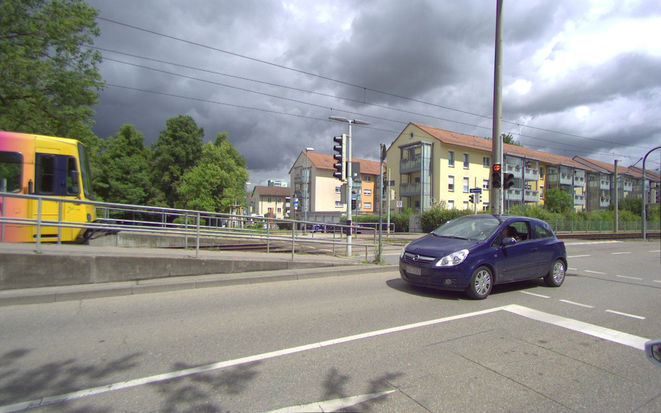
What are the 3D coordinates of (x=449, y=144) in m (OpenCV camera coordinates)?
(12.78, -6.82, 37.30)

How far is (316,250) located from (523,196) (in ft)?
127

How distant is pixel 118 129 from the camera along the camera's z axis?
2268 inches

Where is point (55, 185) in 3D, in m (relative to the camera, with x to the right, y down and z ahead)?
(-8.19, -0.67, 10.00)

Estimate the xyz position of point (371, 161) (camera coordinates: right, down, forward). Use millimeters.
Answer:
(8768, -10274, 76211)

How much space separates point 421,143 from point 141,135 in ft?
161

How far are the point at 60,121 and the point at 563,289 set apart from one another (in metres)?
22.5

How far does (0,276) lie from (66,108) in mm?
15405

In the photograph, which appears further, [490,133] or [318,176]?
[318,176]

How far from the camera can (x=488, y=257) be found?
20.2 ft

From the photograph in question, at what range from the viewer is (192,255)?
674 cm

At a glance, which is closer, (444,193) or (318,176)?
(444,193)

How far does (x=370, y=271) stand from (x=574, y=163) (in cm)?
6065

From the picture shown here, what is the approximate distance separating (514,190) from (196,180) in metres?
36.1

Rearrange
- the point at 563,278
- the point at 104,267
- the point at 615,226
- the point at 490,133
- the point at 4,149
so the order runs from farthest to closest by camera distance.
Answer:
the point at 615,226 → the point at 490,133 → the point at 4,149 → the point at 563,278 → the point at 104,267

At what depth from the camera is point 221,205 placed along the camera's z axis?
50.2 meters

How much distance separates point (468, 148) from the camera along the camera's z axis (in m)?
39.0

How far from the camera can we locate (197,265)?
6.68m

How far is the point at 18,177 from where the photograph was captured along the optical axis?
9.56 metres

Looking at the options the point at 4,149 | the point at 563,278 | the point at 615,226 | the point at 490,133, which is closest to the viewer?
the point at 563,278

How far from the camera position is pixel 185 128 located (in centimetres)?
5664

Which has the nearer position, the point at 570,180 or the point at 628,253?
the point at 628,253

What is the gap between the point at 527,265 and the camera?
21.6ft
